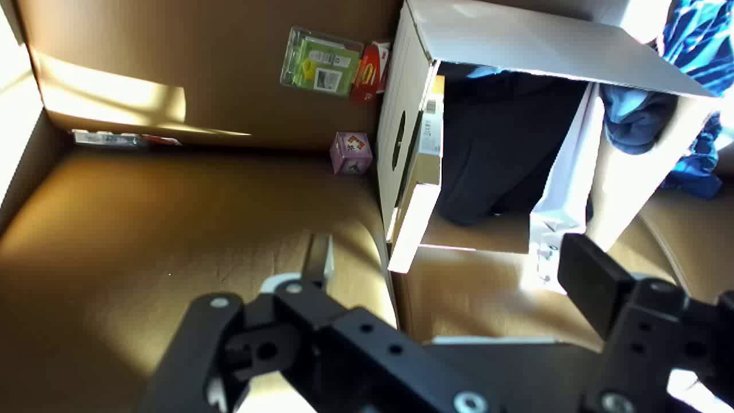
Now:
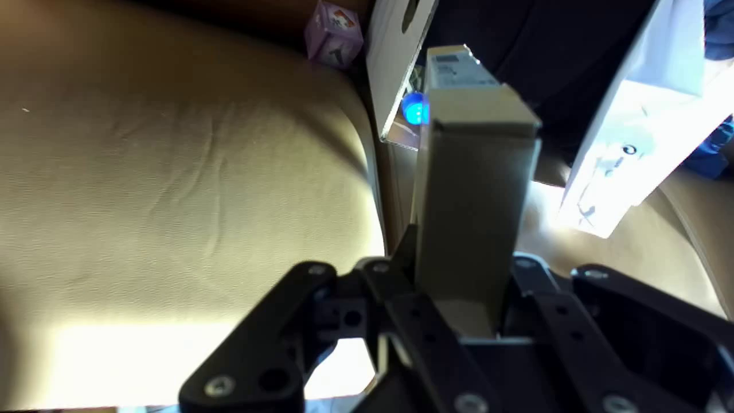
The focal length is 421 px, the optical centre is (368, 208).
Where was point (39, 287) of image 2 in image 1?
hidden
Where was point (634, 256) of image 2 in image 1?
hidden
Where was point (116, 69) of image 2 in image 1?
[211, 228]
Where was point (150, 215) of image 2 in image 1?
hidden
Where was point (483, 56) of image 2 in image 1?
[452, 176]
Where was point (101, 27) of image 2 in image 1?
[197, 195]
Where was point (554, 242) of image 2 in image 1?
[529, 299]
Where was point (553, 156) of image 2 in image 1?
hidden
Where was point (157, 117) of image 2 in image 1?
[241, 259]
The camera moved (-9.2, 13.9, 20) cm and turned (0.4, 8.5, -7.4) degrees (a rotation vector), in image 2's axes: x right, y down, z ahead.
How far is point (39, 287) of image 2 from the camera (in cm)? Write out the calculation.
In image 1: hidden, so can't triangulate
Depth ~ 30.6 cm
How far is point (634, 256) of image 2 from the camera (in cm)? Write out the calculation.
In image 1: hidden, so can't triangulate
Depth ~ 59.2 cm
